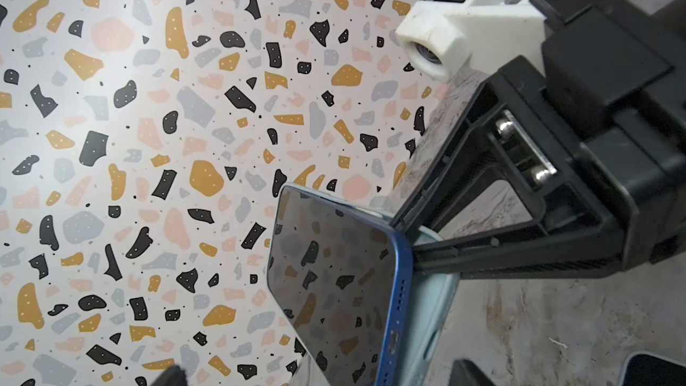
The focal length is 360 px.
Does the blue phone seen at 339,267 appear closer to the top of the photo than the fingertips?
Yes.

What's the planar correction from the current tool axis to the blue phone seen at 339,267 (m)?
It's 0.010 m right and 0.023 m down.

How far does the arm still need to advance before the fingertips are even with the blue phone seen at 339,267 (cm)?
Looks like 6.9 cm.

